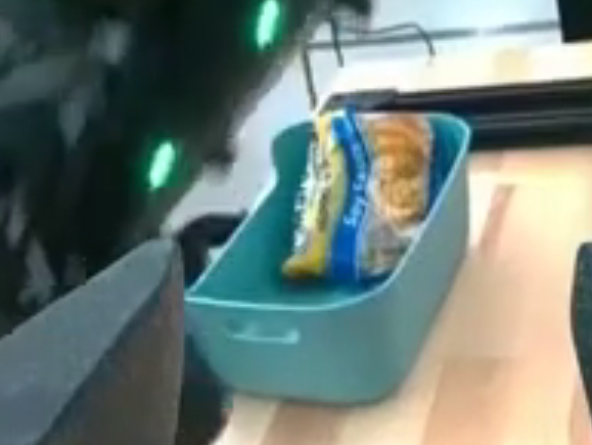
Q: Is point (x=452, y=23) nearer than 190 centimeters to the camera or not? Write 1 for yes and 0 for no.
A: 0
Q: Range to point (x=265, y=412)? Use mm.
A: 576 millimeters
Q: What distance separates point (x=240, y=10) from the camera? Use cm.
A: 29.2 centimeters
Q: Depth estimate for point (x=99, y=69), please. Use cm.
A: 28.2 centimeters
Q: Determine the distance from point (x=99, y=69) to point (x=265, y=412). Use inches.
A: 13.1 inches
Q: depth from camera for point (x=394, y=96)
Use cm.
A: 84.2 centimeters
